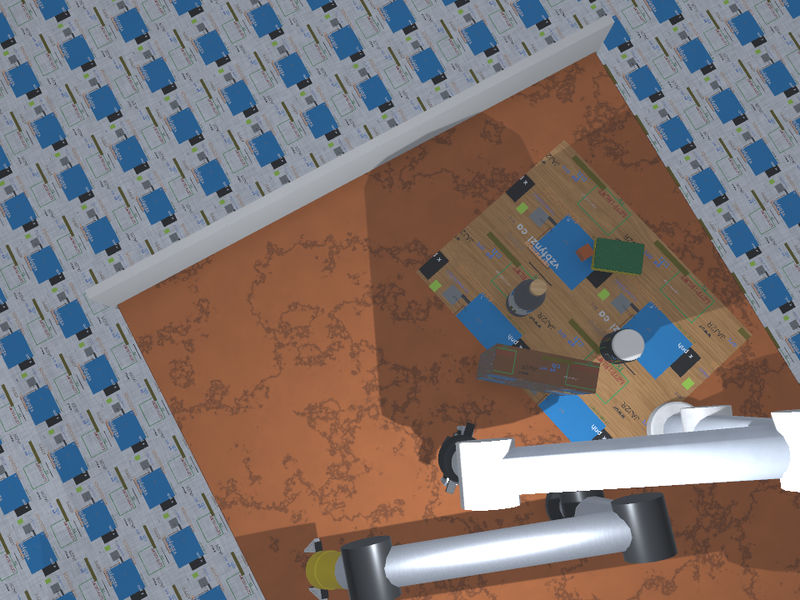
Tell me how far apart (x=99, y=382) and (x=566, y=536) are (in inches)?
67.37

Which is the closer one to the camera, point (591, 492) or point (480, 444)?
point (480, 444)

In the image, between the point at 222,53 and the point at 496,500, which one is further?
the point at 222,53

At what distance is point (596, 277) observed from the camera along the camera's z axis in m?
1.685

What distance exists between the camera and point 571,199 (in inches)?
67.26

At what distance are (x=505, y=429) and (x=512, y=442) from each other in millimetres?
483

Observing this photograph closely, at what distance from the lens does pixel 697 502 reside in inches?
63.86

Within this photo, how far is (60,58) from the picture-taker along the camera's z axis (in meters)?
2.594

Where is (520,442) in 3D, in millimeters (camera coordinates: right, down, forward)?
(253, 299, 1639)

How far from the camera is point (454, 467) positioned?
1.286 metres

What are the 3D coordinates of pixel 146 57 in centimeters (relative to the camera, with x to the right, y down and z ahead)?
(-84.5, -80.9, 259.4)

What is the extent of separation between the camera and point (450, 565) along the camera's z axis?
1252 mm

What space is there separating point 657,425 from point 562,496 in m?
0.275

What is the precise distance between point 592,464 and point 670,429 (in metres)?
0.558

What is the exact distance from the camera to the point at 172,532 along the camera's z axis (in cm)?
238.7

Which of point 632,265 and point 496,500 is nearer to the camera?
point 496,500

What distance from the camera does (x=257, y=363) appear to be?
1.661 m
